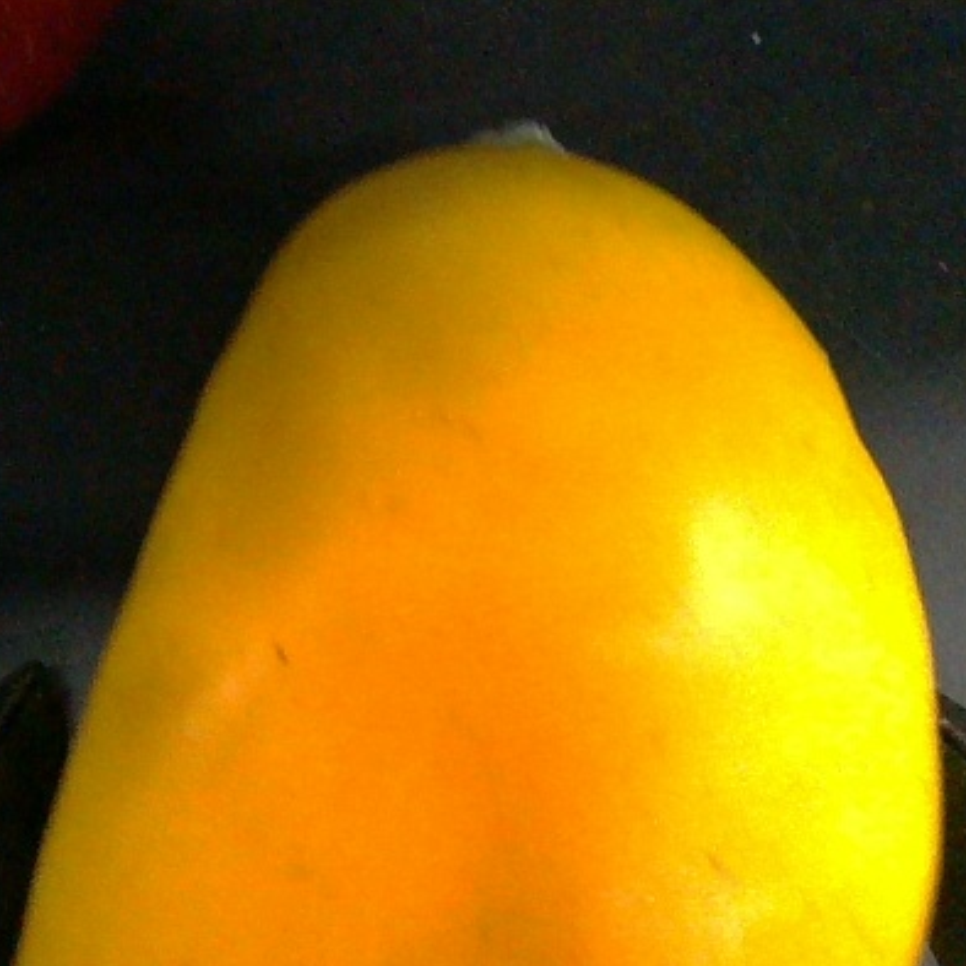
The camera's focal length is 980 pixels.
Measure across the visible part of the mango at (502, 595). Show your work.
Actual size ≈ 5.5 cm
Edges: (126, 595), (920, 595)
Apparent size = 920 - 126 = 794 px
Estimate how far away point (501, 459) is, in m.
0.06
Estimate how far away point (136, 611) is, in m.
0.07
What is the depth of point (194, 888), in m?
0.06
